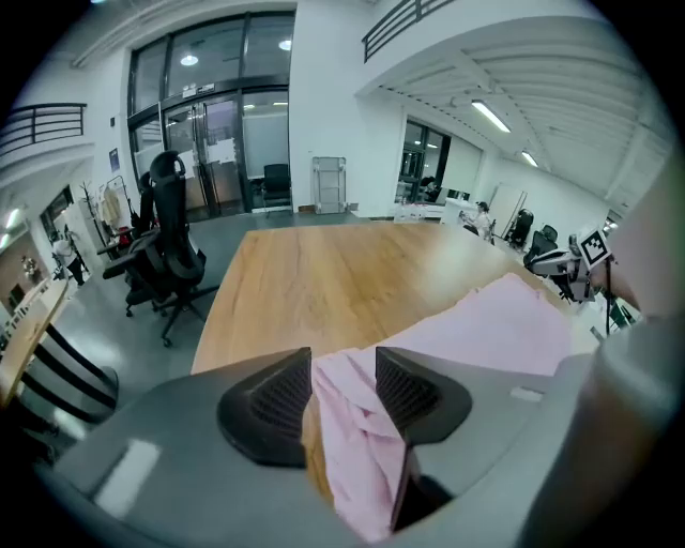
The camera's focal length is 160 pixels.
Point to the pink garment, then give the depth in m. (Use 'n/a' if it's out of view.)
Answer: column 482, row 326, 0.23 m
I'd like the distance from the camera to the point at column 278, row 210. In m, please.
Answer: Approx. 3.24 m
